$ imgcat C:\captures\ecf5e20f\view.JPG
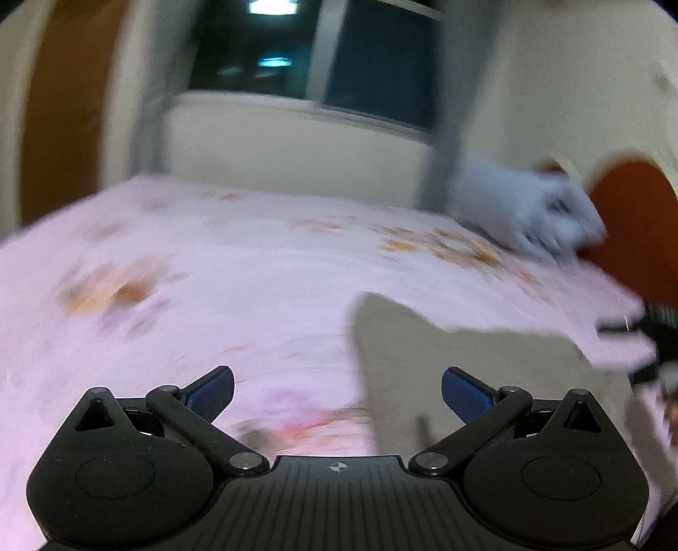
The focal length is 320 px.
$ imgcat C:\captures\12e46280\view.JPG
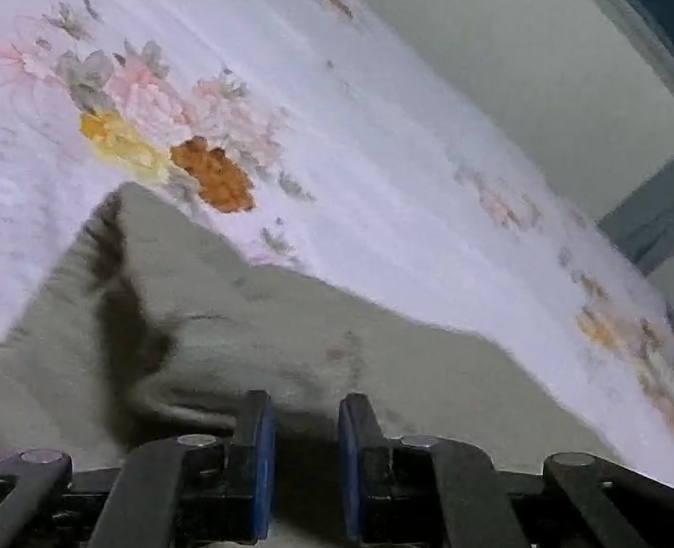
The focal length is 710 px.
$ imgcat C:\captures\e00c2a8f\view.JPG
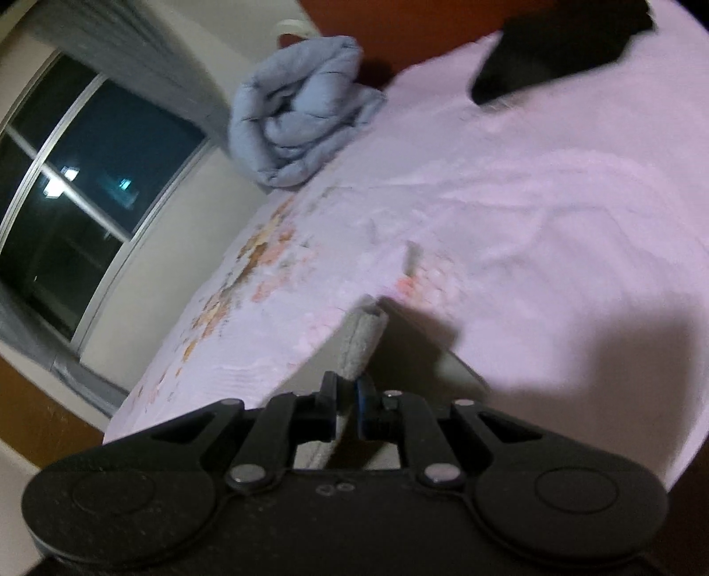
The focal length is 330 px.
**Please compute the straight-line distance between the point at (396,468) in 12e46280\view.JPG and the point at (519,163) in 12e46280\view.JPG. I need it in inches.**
approx. 47.2 inches

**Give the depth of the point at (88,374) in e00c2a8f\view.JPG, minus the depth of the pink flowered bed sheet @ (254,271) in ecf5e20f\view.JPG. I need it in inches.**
40.3 inches

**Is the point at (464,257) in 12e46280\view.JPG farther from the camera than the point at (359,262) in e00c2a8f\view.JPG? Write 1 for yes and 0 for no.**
1

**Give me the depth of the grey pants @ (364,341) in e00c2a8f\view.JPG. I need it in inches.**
approx. 5.8 inches

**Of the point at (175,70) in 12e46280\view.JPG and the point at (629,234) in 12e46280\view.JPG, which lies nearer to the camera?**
the point at (175,70) in 12e46280\view.JPG

